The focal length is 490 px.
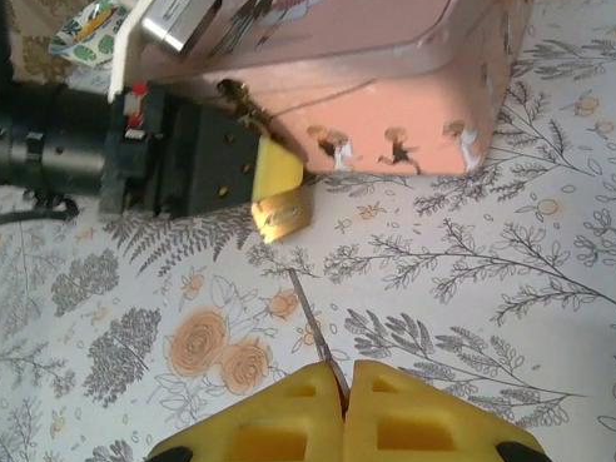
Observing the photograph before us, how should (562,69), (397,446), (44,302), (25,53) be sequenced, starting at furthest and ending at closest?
(25,53), (44,302), (562,69), (397,446)

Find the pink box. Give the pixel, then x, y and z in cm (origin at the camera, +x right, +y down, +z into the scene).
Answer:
(371,18), at (3.0, -10.0, 22.4)

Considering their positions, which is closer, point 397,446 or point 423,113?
point 397,446

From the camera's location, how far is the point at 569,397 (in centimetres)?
18.1

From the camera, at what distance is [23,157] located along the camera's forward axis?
0.768ft

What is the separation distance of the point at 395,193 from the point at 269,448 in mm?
218

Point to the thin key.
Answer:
[314, 327]

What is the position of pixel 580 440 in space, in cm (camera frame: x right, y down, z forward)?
(9.8, 7.5, 17.3)

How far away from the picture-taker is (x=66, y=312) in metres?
0.367

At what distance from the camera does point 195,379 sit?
0.898 feet

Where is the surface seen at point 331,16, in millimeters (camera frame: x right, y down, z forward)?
(12, -109, 243)

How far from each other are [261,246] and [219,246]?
0.035 metres

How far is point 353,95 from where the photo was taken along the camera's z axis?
23.5 cm

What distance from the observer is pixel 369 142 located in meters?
0.264

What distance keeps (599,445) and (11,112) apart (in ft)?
0.922

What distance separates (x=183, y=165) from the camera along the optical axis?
25.0 cm

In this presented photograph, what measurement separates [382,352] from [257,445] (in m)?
0.161

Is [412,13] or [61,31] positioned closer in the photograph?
[412,13]

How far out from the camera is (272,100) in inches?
10.33
